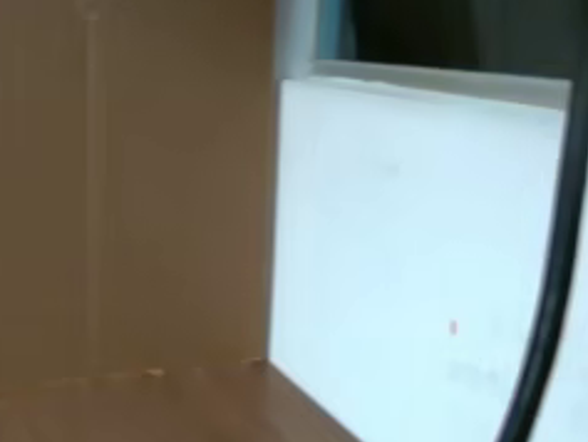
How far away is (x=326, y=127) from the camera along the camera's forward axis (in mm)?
867

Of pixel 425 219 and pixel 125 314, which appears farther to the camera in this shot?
pixel 125 314

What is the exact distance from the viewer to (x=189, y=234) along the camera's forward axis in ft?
3.108

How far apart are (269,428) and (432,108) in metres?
0.378

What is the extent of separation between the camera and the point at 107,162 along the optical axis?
2.907 ft

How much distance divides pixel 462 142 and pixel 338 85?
8.71 inches

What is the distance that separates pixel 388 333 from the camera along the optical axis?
0.779 m

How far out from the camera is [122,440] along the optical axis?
0.798 metres

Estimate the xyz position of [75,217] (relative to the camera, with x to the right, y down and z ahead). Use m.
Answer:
(-0.241, -0.004, 0.884)

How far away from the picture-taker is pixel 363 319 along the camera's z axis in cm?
81.6

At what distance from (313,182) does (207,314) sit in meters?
0.218

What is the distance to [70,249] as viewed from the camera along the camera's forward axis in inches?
34.99

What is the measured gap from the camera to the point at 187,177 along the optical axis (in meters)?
0.931

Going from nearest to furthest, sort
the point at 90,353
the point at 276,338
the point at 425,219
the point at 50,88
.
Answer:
1. the point at 425,219
2. the point at 50,88
3. the point at 90,353
4. the point at 276,338

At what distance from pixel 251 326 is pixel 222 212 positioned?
15.3 cm

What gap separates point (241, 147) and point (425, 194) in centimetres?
30.3

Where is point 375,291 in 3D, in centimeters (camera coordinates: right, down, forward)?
(8.0, 7.0, 79.4)

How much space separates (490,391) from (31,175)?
51.8cm

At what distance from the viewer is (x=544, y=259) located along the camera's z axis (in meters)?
0.584

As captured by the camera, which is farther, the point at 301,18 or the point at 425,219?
the point at 301,18

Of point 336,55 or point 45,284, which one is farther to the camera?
point 336,55

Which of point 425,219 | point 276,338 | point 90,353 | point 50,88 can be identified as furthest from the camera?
point 276,338

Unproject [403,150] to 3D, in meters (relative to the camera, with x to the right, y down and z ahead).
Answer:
(0.099, -0.064, 0.740)
